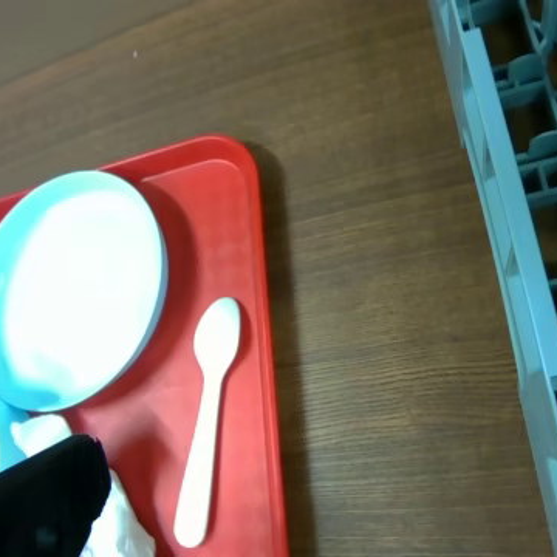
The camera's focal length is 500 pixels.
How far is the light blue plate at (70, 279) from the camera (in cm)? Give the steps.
Actual span ≈ 18.5 cm
Opposite edges: (12, 402), (123, 181)
Span in the image = √((123 − 12)² + (402 − 181)²) = 247 px
Distance = focal length × actual span ÷ span in the image = 500 × 18.5 ÷ 247 = 37.4 cm
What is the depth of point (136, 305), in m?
0.368
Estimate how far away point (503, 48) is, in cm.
32.9
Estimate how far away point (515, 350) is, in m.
0.256
